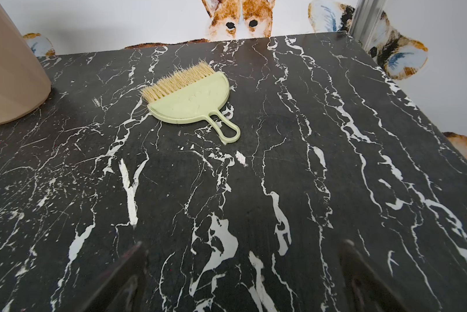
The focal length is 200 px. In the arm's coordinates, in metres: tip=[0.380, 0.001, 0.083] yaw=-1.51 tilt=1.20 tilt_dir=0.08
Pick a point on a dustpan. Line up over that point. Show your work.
Dustpan: pixel (190, 101)
Spot straight below the gripper: (250, 280)
Gap right in the image ≈ -0.080 m
Gap up in the image ≈ 0.190 m
Image right, in the arm's axes = (cos(yaw), sin(yaw)) = (cos(-1.51), sin(-1.51)) = (0.061, -0.998)
Image up, in the arm's axes = (-sin(yaw), cos(yaw)) = (0.998, 0.061)
Move = gap right * image right + gap up * image up = -0.080 * (0.061, -0.998) + 0.190 * (0.998, 0.061) = (0.185, 0.091) m
Goal = tip + move = (0.380, 0.001) + (0.185, 0.091) = (0.565, 0.092) m
Distance to move = sqrt(0.185^2 + 0.091^2) = 0.206 m
Lined up before the move (within 0.02 m)? 0.206 >= 0.02, so no
